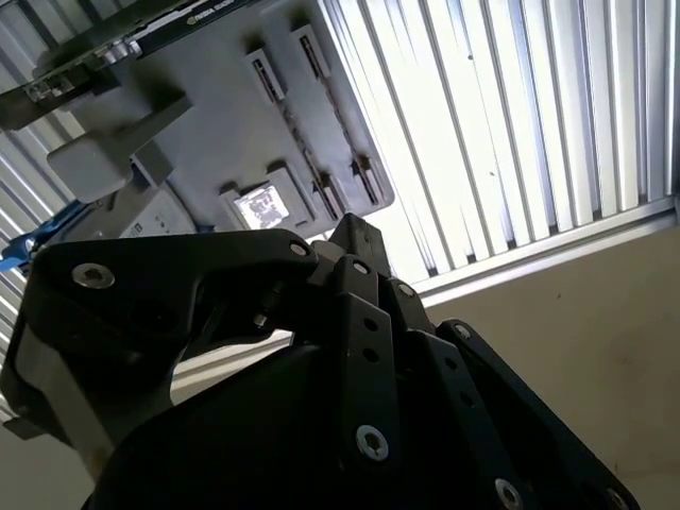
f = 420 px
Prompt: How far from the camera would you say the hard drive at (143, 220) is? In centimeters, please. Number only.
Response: 30.5

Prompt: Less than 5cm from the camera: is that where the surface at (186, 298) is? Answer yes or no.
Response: No

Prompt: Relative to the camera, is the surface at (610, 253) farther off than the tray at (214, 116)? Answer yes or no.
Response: Yes

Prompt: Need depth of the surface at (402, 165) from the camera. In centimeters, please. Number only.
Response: 35.7

